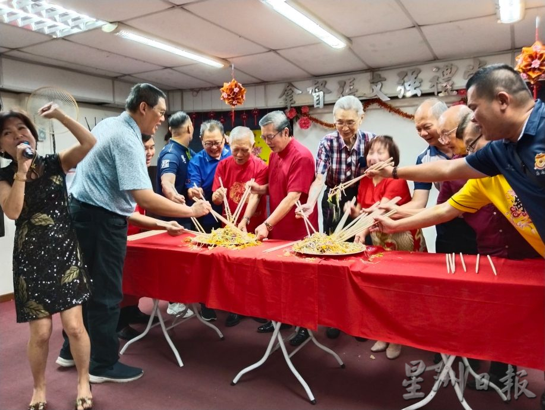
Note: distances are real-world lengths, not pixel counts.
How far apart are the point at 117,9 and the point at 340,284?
313 cm

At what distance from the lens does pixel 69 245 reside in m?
2.13

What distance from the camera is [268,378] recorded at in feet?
8.27

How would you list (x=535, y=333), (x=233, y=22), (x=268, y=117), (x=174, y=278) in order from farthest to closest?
(x=233, y=22) > (x=268, y=117) > (x=174, y=278) > (x=535, y=333)

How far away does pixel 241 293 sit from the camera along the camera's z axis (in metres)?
2.24

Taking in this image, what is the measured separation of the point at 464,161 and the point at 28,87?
16.8ft

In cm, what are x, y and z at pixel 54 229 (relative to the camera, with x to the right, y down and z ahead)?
(-116, 13, 207)

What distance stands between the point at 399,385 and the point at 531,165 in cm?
156

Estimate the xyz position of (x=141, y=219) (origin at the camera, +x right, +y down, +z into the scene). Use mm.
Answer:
(-953, 106, 2812)

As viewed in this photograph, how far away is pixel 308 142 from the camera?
6164mm

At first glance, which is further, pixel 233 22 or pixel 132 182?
pixel 233 22

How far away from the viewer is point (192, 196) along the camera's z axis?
3285 mm

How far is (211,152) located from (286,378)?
6.69 ft

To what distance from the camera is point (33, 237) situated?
2020mm

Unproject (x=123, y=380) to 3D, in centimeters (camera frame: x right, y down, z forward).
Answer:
(-95, 113, 249)

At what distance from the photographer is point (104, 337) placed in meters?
2.41

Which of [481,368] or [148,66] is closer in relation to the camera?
[481,368]

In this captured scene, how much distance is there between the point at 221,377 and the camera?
255cm

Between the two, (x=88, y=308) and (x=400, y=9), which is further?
(x=400, y=9)

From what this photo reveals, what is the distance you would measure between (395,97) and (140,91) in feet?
13.2

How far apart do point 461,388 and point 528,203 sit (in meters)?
1.24

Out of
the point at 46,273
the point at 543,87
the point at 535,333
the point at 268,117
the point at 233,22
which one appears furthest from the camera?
the point at 543,87

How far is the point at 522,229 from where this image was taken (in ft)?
5.94
